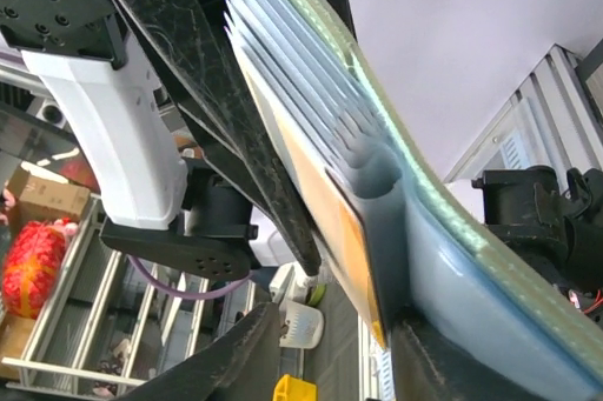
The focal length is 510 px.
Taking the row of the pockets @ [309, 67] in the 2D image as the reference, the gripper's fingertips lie below it.
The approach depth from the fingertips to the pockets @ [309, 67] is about 1.7 cm.
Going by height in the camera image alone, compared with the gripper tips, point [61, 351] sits lower.
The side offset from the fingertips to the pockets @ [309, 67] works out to 0.4 cm left.
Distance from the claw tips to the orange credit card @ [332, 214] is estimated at 3.8 cm.
